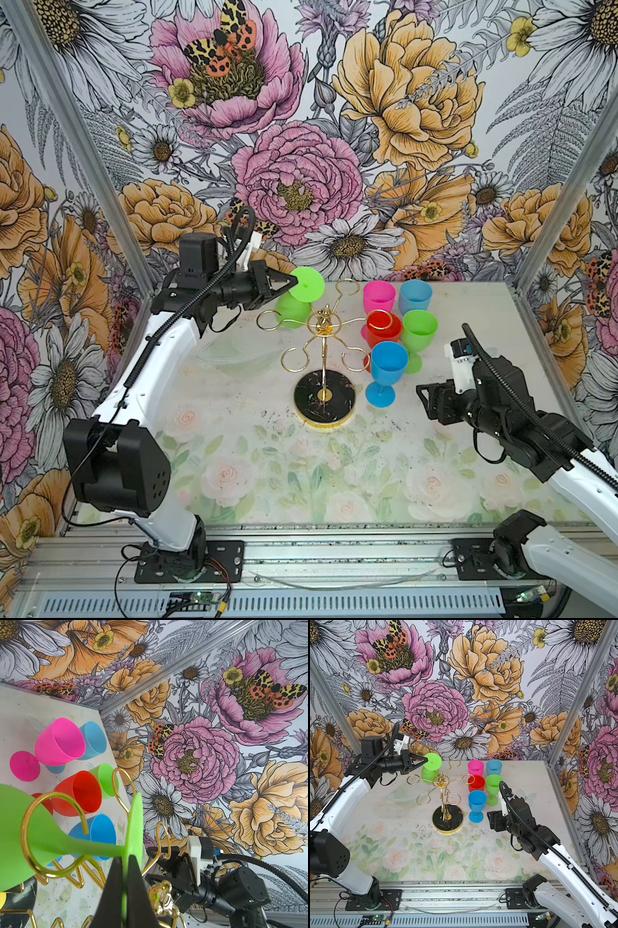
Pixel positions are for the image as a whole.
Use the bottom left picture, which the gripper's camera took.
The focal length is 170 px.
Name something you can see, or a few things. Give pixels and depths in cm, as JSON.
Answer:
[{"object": "stem", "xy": [92, 846], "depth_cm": 9.4}]

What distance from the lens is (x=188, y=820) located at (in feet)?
2.75

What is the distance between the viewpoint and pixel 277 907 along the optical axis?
79.9 cm

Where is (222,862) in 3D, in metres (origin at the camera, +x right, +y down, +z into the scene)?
(0.140, 0.177, 0.406)

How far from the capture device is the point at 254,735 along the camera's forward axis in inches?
28.09

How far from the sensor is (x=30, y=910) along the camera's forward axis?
0.991 feet

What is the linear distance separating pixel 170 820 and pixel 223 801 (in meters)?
0.24

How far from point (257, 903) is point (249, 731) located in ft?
1.76

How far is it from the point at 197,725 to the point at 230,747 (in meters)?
0.15

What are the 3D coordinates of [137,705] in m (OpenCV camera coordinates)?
(-0.081, -0.304, 0.810)

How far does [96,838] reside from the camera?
1.253 ft

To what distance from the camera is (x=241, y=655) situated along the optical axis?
67.8cm

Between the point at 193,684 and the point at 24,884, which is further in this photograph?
the point at 193,684

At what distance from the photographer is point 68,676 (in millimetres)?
501

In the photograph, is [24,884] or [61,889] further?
[61,889]

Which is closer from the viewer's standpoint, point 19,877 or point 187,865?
point 19,877

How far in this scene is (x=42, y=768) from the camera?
0.43m

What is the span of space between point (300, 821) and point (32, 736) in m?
0.93
